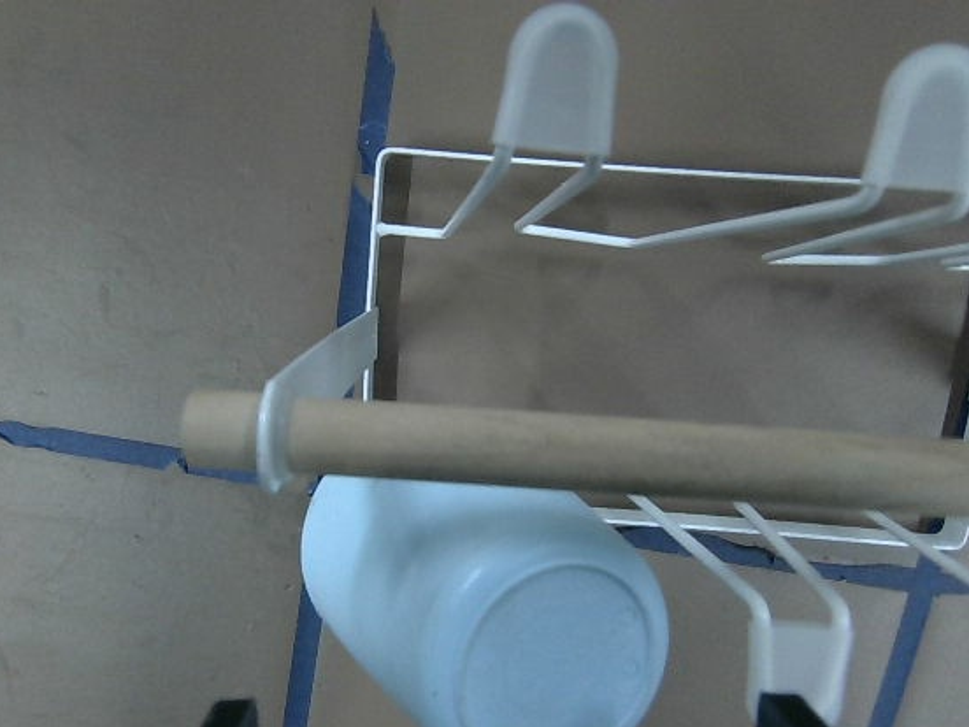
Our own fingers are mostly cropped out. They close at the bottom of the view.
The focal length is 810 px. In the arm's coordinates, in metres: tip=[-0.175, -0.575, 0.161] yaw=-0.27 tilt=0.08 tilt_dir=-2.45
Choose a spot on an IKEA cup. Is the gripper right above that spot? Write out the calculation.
IKEA cup: pixel (492, 650)
Going straight down, the gripper lands at: (504, 721)
Error right in the image ≈ -0.002 m
Error up in the image ≈ 0.016 m
Image right, in the arm's axes = (cos(yaw), sin(yaw)) = (cos(-0.27), sin(-0.27)) = (0.964, -0.267)
Image up, in the arm's axes = (-sin(yaw), cos(yaw)) = (0.267, 0.964)
Move = error right × image right + error up × image up = -0.002 × (0.964, -0.267) + 0.016 × (0.267, 0.964) = (0.002, 0.016) m
New position = tip + move = (-0.175, -0.575) + (0.002, 0.016) = (-0.173, -0.559) m
Distance to move = √(0.002² + 0.016²) = 0.016 m
Lined up (within 0.02 m)? 0.016 < 0.02, so yes
